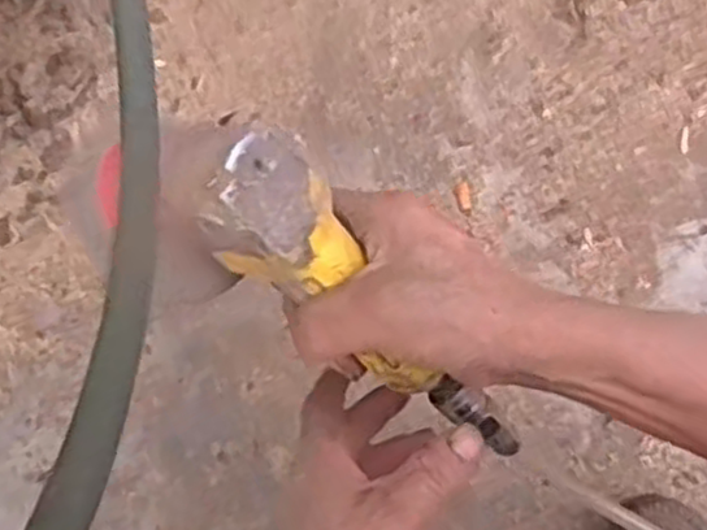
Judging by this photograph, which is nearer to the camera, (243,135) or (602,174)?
(243,135)

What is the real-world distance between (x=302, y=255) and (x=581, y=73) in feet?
1.601

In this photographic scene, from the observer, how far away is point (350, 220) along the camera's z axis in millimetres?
415

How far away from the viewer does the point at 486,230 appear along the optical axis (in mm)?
755

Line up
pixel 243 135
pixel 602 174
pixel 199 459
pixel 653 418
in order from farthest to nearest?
pixel 602 174 > pixel 199 459 > pixel 653 418 > pixel 243 135

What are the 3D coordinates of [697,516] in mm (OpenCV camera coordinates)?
(252, 185, 661)

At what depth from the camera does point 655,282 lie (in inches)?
29.10

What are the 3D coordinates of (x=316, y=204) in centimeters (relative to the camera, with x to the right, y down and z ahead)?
(-1.6, -2.7, 39.5)

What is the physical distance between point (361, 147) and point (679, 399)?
433mm

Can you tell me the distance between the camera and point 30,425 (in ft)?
2.299

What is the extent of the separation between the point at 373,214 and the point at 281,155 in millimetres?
53

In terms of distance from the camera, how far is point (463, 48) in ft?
2.638

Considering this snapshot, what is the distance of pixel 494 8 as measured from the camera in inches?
32.03

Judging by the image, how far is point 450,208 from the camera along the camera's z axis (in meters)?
0.755

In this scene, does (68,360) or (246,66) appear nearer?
(68,360)

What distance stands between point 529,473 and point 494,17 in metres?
0.402

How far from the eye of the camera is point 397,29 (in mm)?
806

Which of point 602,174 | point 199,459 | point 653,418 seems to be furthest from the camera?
point 602,174

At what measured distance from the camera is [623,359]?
1.307 ft

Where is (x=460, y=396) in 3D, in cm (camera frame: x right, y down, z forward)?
(5.6, 6.8, 46.5)

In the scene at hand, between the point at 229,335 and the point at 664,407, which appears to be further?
the point at 229,335

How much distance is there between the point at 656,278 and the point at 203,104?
41.1 centimetres

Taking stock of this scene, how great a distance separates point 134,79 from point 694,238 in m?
0.599
